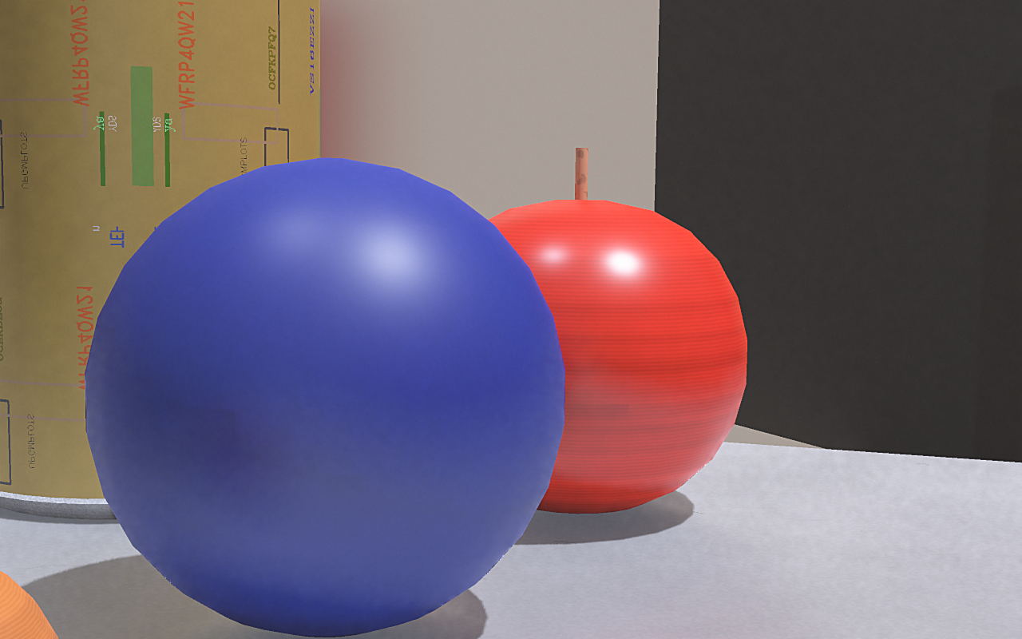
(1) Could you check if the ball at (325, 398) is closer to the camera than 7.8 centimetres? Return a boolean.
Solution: False
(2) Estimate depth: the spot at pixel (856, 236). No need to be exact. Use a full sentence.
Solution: The camera sees the spot at pixel (856, 236) at a depth of 450 centimetres.
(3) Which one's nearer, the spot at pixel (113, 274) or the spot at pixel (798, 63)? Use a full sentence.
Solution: When the spot at pixel (113, 274) and the spot at pixel (798, 63) are compared by distance to the camera, the closer is the spot at pixel (113, 274).
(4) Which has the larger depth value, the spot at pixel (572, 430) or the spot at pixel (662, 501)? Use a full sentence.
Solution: Depth comparison of the spot at pixel (572, 430) and the spot at pixel (662, 501): the farther is the spot at pixel (662, 501).
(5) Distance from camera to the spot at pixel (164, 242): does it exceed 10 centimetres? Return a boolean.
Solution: True
